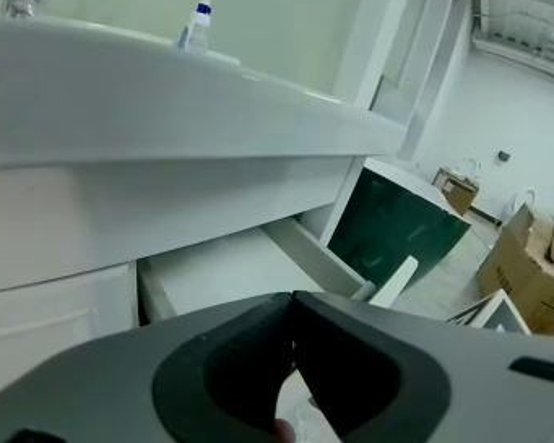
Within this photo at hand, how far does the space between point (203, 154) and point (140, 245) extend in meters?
0.088

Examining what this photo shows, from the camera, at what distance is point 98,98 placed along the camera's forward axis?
67 mm

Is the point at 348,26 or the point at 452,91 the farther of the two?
the point at 452,91

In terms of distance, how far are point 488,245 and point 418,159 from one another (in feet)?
4.681

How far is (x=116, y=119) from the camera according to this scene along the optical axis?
0.249ft

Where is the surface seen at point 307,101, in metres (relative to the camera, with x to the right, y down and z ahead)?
(0.019, -0.077, 0.143)

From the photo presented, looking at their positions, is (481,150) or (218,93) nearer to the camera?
(218,93)

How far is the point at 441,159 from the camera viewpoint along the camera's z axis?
3316mm

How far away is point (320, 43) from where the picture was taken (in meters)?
0.919

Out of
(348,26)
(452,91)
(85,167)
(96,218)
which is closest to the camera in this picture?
(85,167)

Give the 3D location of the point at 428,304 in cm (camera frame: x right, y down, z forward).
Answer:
(77.4, 45.6, 114.1)

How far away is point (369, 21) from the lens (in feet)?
3.075

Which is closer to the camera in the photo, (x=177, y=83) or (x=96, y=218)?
(x=177, y=83)

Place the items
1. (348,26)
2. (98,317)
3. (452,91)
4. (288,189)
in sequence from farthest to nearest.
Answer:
(452,91) → (348,26) → (288,189) → (98,317)

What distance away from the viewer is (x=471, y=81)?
8.765 feet

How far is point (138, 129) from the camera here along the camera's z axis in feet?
0.275

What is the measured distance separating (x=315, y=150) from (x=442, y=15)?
2.406 m

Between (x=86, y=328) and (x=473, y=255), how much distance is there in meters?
2.446

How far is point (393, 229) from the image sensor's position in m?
0.594

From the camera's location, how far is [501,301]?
12.9 centimetres

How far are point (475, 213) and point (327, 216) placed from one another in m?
4.237

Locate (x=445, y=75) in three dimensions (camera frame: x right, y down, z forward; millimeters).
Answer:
(1929, -1610, 2096)

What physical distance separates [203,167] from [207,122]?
60 mm
